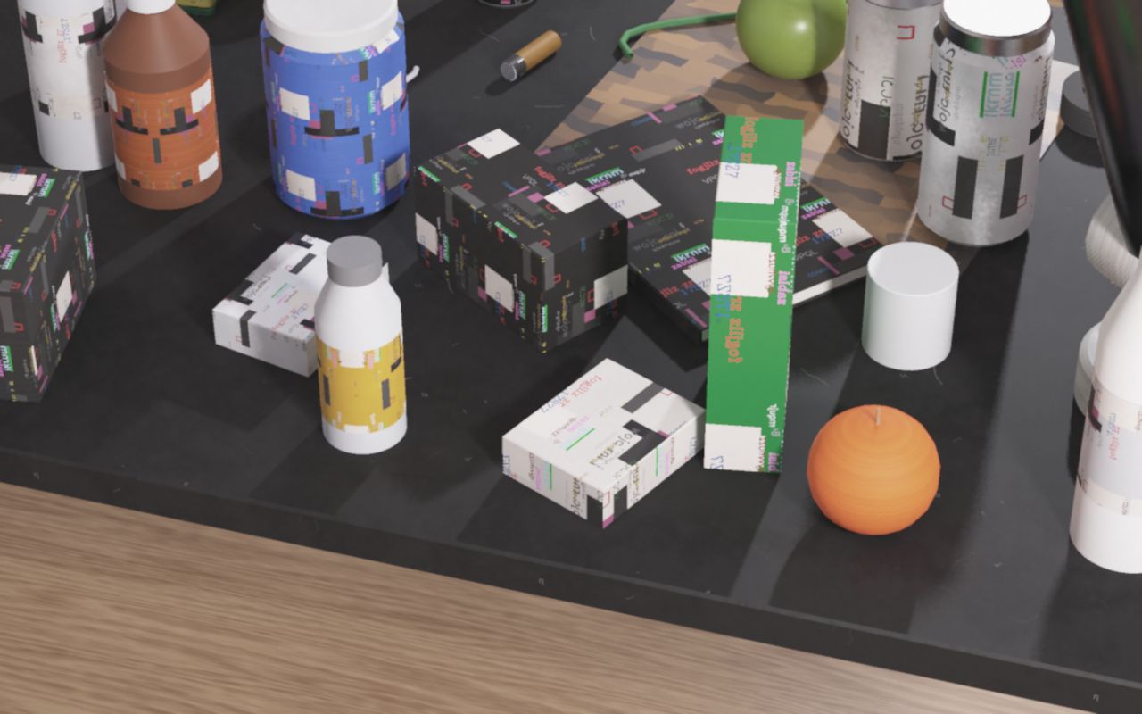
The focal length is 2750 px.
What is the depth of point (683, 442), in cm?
153.2
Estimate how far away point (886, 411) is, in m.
1.479
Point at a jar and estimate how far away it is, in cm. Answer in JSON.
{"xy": [336, 104], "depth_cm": 166.7}
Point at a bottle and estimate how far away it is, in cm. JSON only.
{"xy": [359, 350], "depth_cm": 150.5}
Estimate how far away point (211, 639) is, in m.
2.351
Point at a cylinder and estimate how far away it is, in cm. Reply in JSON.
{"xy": [909, 305], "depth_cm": 157.9}
